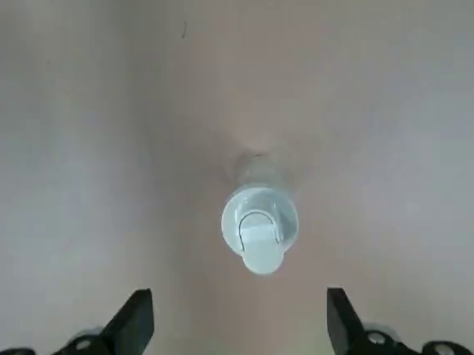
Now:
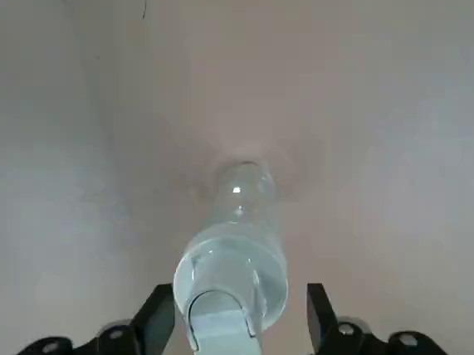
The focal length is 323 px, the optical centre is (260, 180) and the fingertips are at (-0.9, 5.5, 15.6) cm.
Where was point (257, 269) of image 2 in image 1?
[278, 208]
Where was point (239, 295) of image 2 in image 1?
[270, 215]
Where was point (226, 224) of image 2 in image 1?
[255, 182]
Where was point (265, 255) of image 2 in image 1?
[283, 200]
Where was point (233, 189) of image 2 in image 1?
[249, 173]
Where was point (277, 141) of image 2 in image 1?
[283, 137]
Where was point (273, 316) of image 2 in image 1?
[287, 242]
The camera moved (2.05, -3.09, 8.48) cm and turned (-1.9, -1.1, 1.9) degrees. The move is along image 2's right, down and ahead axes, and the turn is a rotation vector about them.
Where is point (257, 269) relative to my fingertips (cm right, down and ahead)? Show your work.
In image 1: (278, 208)
Lens distortion: small
With the camera's turn undone = (278, 208) rotated by (1.9, 1.1, -1.9) degrees = (285, 197)
Disparity in y = 197 - 269 = -72 px
Pixels from centre = 197 - 180 = 17 px
Depth = (focal length * move down - pixels from centre * move ahead) / disparity = (323 * (-3.09) - 17 * 8.48) / (-72) = (-998.07 - 144.16) / (-72) = -1142.23 / (-72) = 15.9 cm
Right of the camera = (x - centre x) * depth / focal length = (257 - 260) * 15.9 / 323 = -0.1 cm
Down from the camera = (y - centre y) * depth / focal length = (269 - 180) * 15.9 / 323 = 4.4 cm
From the fingertips = (right, down, depth) - fingertips = (-0.1, 4.4, 15.9) - (-0.9, 5.5, 15.6) = (0.8, -1.1, 0.3) cm
Would the fingertips close on that exact spot? maybe
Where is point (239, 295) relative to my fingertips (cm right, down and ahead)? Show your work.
In image 1: (270, 215)
Lens distortion: small
With the camera's turn undone = (270, 215) rotated by (1.9, 1.1, -1.9) degrees = (277, 204)
Disparity in y = 204 - 295 = -91 px
Pixels from centre = 204 - 180 = 24 px
Depth = (focal length * move down - pixels from centre * move ahead) / disparity = (323 * (-3.09) - 24 * 8.48) / (-91) = (-998.07 - 203.52) / (-91) = -1201.59 / (-91) = 13.2 cm
Right of the camera = (x - centre x) * depth / focal length = (239 - 260) * 13.2 / 323 = -0.9 cm
Down from the camera = (y - centre y) * depth / focal length = (295 - 180) * 13.2 / 323 = 4.7 cm
From the fingertips = (right, down, depth) - fingertips = (-0.9, 4.7, 13.2) - (-0.9, 5.5, 15.6) = (0.0, -0.8, -2.4) cm
Would the fingertips close on that exact spot? maybe
